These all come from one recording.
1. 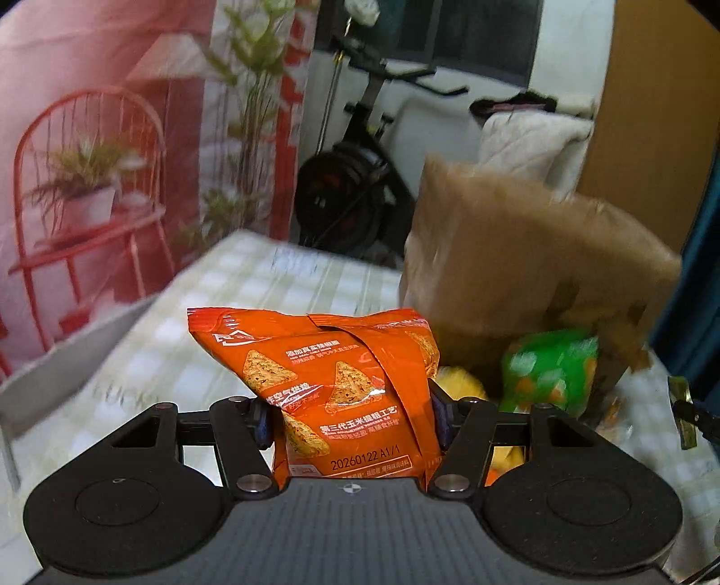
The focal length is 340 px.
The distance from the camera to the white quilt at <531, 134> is 808 mm.
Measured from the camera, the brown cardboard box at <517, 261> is 273 mm away.
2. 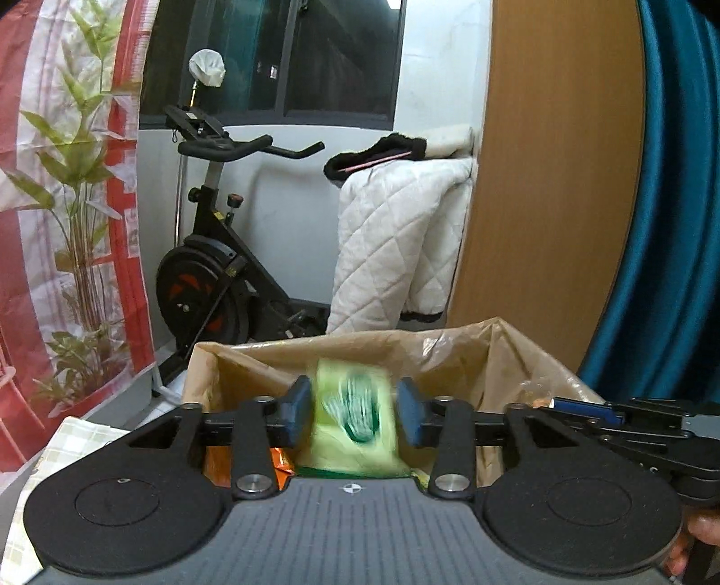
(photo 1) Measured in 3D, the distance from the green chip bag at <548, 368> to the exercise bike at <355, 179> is 1246 mm.
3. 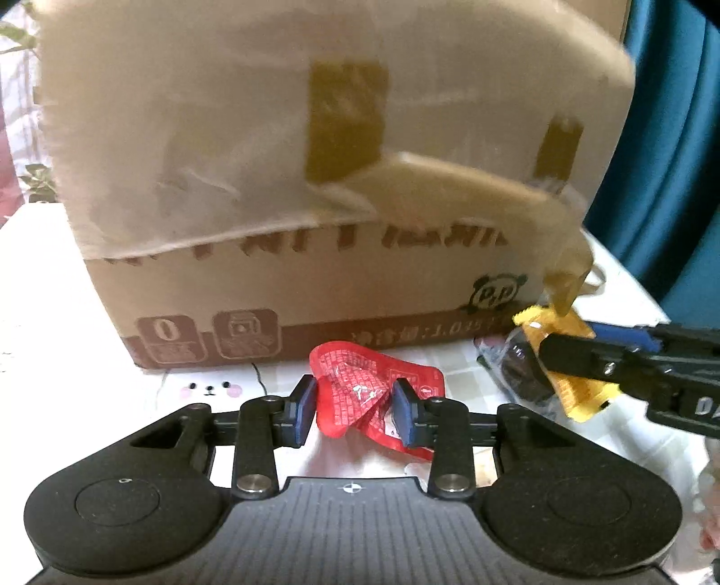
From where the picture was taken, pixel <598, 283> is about 400 mm away.
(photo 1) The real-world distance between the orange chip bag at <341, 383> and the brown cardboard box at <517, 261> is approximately 223 mm.
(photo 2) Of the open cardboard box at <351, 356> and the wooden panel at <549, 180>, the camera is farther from the wooden panel.
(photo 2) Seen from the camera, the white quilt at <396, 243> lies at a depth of 769 mm.
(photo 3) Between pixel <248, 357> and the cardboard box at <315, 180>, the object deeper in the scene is pixel <248, 357>.
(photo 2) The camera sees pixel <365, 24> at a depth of 1130 mm.
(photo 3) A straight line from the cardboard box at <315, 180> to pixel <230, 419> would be 95 mm long.
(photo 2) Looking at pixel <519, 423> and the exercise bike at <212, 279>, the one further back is the exercise bike at <212, 279>.
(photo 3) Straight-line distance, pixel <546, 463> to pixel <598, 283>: 456 mm.
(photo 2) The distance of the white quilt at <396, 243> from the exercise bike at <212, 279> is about 746 mm.
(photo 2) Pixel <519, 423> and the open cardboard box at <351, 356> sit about 231 mm from each other.
